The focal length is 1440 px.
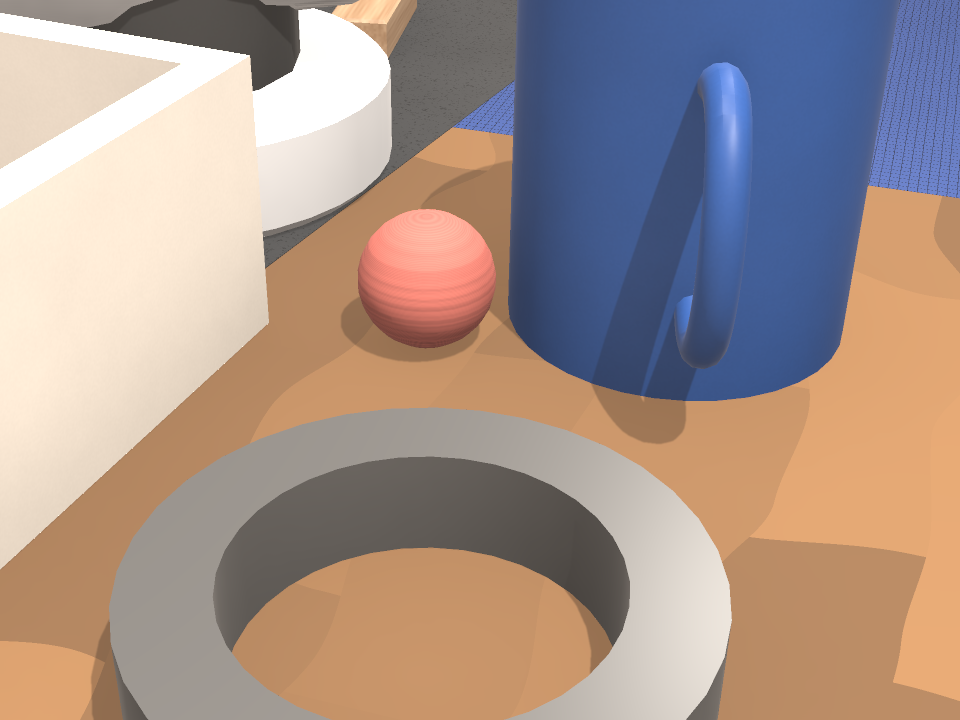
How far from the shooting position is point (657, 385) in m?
0.357

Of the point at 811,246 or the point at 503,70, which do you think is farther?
the point at 503,70

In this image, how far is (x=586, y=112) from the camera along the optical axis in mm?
331

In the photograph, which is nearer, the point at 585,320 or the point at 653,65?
the point at 653,65

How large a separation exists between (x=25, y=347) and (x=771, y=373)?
7.04 inches

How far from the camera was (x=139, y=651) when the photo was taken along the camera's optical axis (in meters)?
0.246

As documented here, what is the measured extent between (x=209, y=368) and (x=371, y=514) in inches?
3.25

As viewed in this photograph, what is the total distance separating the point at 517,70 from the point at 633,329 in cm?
7.0

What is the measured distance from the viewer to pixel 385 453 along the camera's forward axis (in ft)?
0.973

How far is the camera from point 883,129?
2.428 m

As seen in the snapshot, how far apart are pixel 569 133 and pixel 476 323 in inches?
2.30

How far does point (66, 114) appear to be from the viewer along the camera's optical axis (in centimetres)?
36.5

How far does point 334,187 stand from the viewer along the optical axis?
0.436 m

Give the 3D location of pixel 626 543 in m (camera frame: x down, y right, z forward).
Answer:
(0.035, 0.028, 0.273)

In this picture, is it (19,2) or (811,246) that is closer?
(811,246)

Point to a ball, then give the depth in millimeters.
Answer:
[426, 278], 355 millimeters

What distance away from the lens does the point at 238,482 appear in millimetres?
287

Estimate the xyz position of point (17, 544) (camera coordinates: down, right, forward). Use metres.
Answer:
(0.039, -0.098, 0.303)
